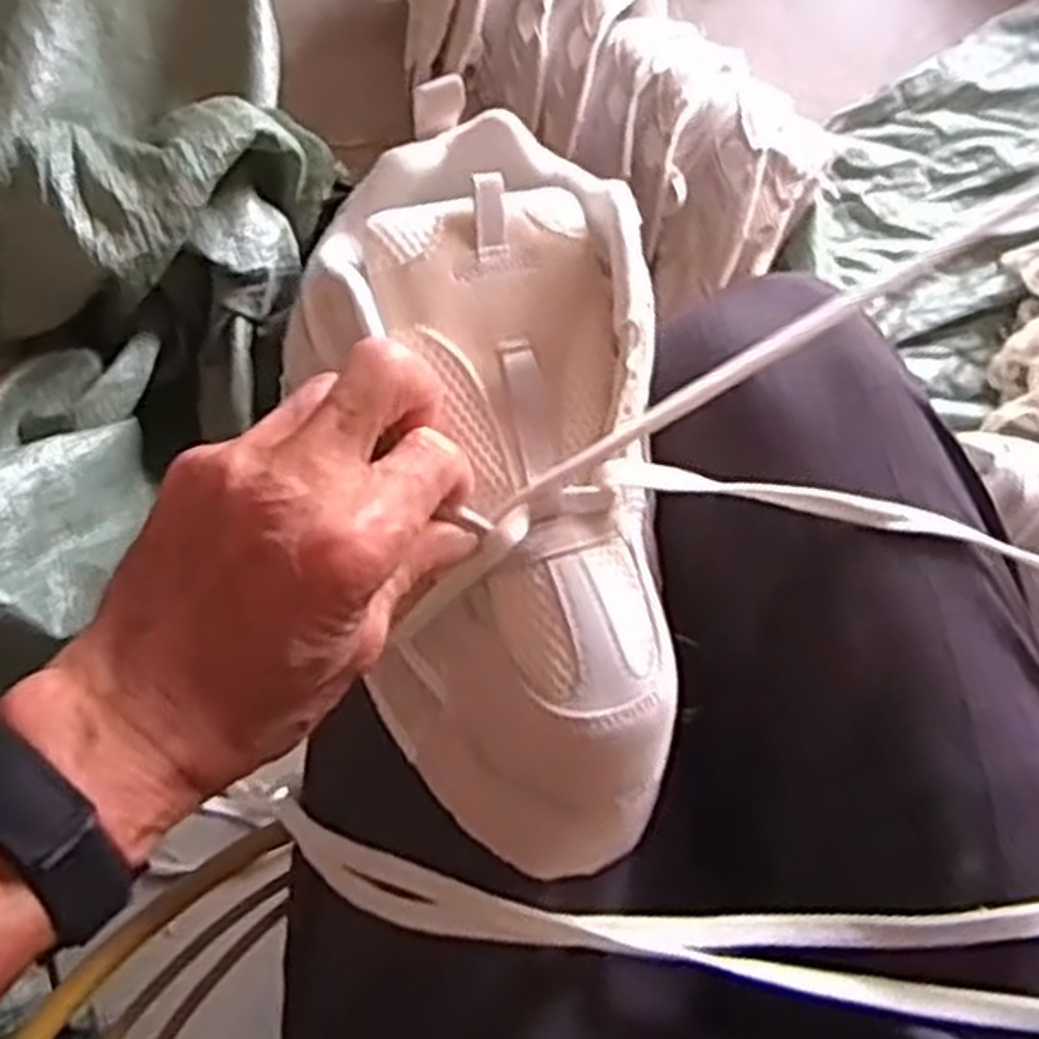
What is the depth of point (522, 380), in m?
0.36
